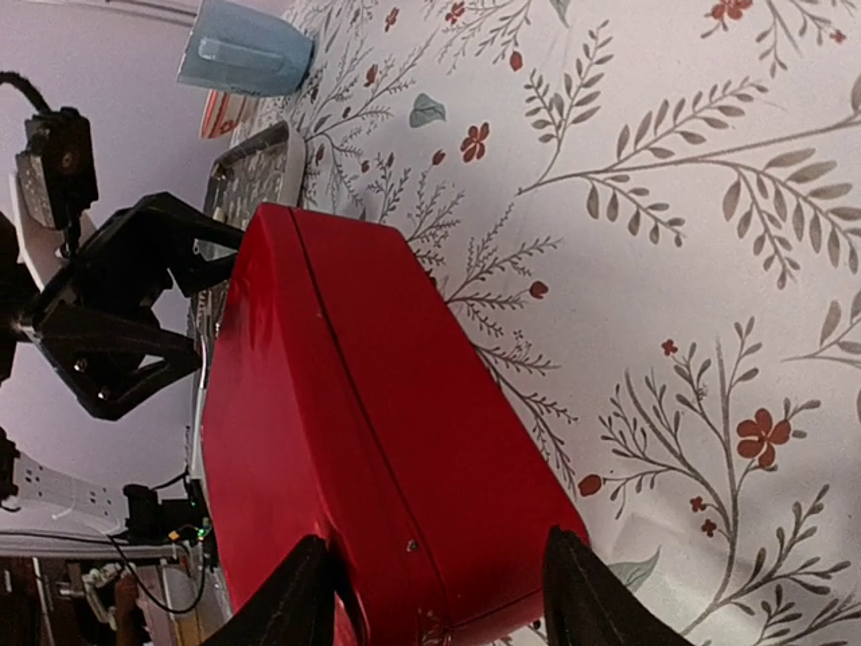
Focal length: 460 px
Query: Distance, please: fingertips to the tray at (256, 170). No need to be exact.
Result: It's 445 millimeters.
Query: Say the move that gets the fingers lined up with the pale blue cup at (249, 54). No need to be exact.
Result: Move the gripper 147 millimeters to the left and 150 millimeters up.
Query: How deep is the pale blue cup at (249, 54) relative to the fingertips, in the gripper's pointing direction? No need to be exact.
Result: That'd be 305 millimeters.
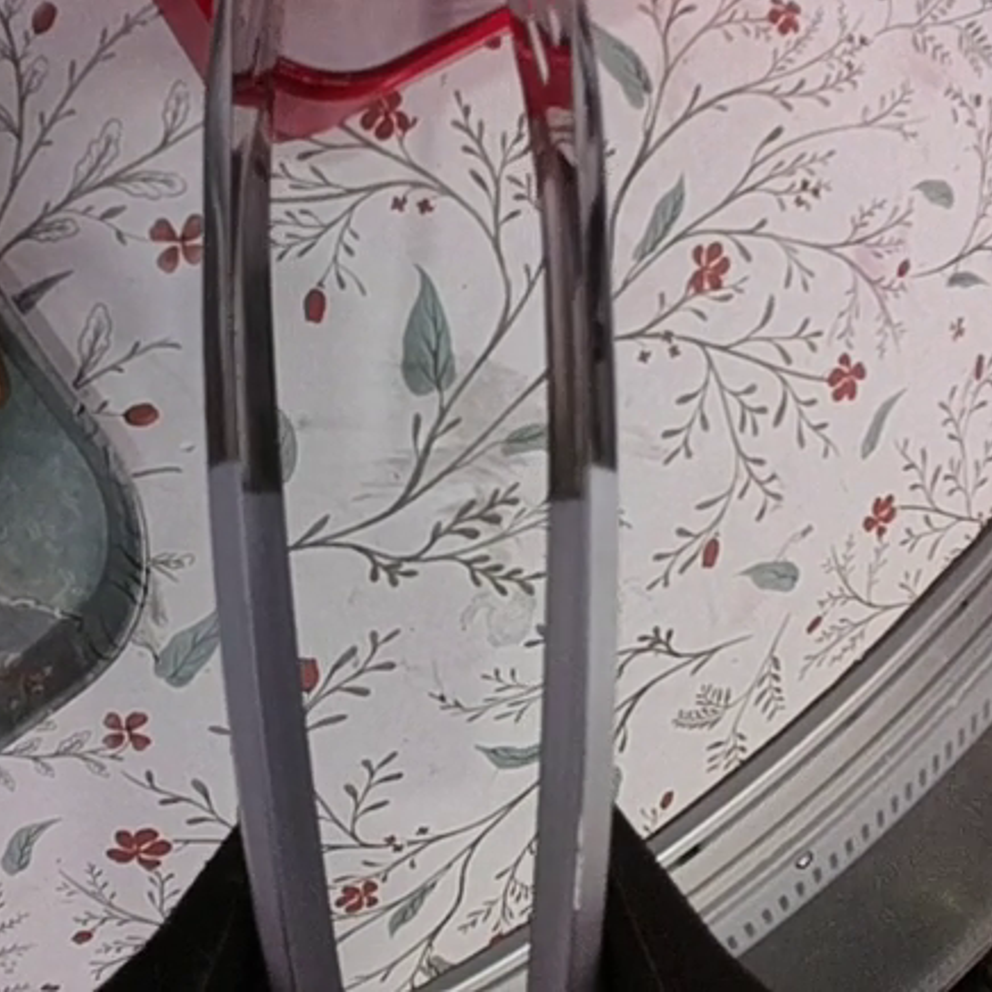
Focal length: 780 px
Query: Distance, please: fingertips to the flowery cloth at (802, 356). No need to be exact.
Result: It's 199 millimeters.
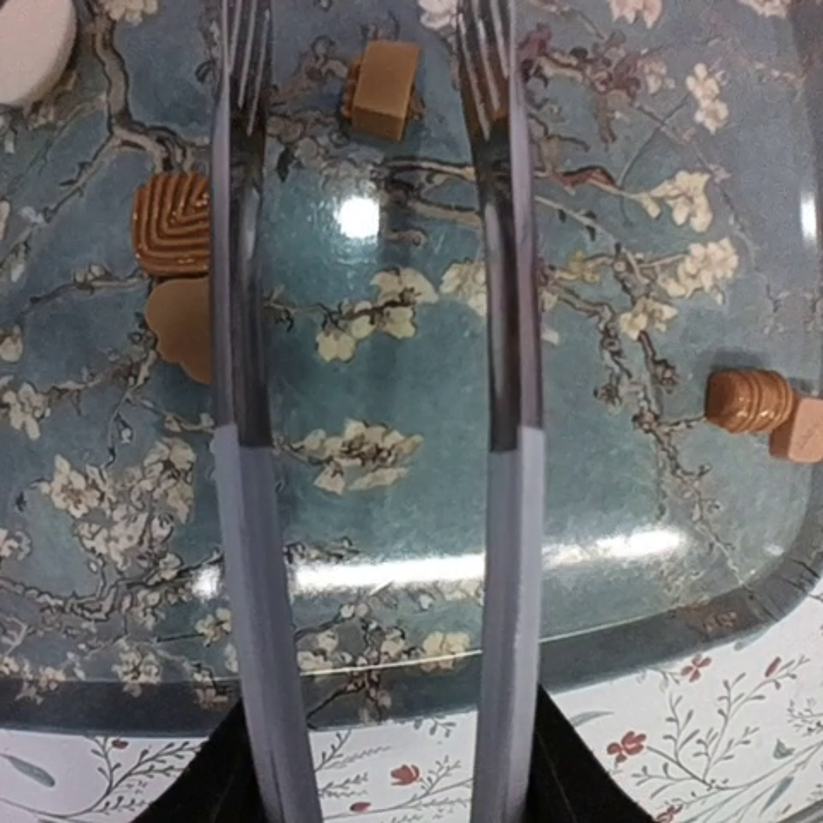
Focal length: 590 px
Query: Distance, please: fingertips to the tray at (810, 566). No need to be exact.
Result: It's 195 millimeters.
